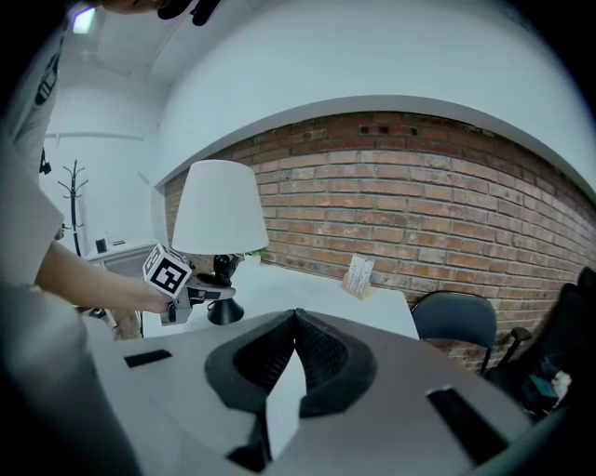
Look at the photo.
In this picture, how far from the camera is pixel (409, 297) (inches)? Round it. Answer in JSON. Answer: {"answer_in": 18}
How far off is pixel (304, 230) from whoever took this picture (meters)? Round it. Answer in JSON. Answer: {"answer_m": 0.62}
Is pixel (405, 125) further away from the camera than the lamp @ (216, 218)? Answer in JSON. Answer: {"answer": true}
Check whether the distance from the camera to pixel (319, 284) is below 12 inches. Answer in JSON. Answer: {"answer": false}
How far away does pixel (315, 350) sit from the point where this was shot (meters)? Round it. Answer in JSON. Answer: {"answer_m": 0.08}
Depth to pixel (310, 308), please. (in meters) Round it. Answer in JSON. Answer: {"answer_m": 0.41}
